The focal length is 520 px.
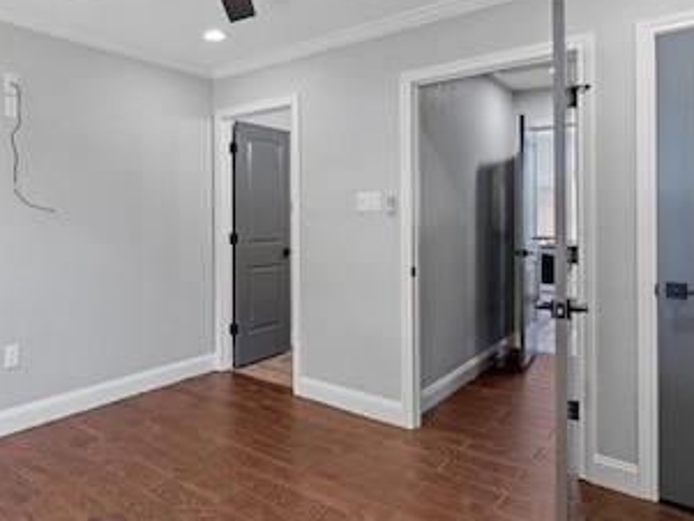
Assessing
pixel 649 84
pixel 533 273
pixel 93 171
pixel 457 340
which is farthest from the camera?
pixel 533 273

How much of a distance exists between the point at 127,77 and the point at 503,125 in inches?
142

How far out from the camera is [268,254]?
4840 mm

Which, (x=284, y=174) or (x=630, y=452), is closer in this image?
(x=630, y=452)

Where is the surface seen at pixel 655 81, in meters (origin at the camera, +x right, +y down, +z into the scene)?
(1.36, -0.85, 2.72)

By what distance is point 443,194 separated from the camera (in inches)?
160

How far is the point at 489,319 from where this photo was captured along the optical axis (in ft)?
16.9

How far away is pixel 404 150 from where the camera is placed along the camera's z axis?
3436mm

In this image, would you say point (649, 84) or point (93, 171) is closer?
point (649, 84)

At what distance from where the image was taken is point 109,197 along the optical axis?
3.42 m

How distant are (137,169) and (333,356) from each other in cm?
198

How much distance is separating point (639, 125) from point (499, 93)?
8.59 ft

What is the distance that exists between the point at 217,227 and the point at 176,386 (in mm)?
1348

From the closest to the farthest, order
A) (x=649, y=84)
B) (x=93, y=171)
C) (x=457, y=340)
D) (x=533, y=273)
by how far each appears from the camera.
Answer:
(x=649, y=84) < (x=93, y=171) < (x=457, y=340) < (x=533, y=273)

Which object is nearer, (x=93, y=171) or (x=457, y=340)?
(x=93, y=171)

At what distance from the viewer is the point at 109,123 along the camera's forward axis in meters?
3.37

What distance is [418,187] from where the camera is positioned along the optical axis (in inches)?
138

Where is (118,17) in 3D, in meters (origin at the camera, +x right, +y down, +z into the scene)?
(-1.46, -1.55, 2.93)

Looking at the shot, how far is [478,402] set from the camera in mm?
4115

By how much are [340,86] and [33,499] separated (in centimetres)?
306

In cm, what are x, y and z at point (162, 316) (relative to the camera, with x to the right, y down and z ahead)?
(-150, 43, 392)

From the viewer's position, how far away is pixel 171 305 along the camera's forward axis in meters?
4.00

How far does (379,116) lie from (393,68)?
316 millimetres
